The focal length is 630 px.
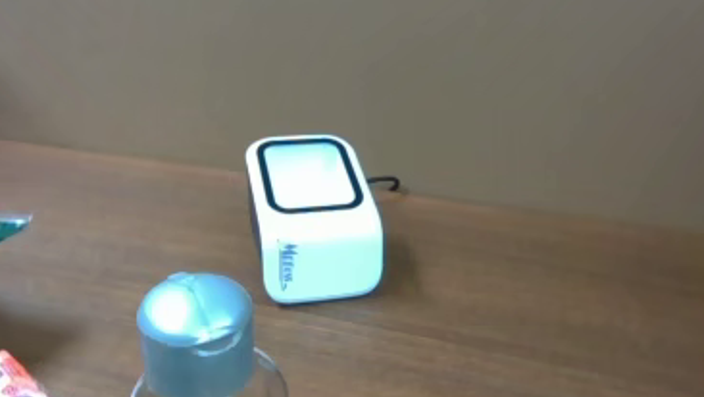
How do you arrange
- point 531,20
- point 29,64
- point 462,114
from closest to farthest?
point 531,20
point 462,114
point 29,64

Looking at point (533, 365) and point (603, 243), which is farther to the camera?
point (603, 243)

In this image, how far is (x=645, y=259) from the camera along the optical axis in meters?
0.544

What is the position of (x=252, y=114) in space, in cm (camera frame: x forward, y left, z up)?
(65.3, 10.4, 8.7)

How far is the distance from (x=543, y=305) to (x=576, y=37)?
0.786 ft

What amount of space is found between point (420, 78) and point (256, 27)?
168 millimetres

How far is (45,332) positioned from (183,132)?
1.033ft

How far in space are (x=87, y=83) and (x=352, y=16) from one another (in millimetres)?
312

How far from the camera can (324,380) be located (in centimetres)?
38.4

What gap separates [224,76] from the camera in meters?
0.643

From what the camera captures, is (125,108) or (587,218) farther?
(125,108)

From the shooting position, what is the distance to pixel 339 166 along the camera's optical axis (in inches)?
19.43

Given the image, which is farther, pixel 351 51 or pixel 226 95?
pixel 226 95

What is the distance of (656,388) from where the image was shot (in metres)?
0.391

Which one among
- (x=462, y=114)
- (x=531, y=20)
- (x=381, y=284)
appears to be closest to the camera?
(x=381, y=284)

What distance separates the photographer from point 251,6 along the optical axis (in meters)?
0.605

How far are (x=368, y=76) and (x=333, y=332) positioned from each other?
27.7 centimetres

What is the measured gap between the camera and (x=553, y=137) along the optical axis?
1.936ft

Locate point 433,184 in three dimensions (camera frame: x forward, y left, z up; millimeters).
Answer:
(638, -83, 15)

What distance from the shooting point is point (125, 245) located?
52.5cm

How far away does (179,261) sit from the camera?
0.505 meters

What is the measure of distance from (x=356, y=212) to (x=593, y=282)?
207 mm

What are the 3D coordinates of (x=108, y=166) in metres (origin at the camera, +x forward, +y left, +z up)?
(0.676, 0.265, 0.034)
